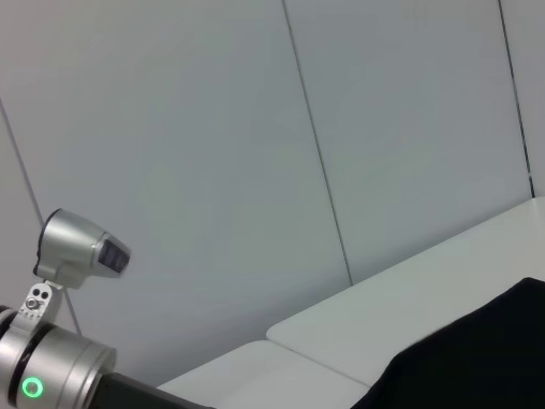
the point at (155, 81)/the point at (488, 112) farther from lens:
point at (488, 112)
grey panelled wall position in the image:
(244, 91)
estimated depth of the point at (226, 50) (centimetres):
85
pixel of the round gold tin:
not in this picture
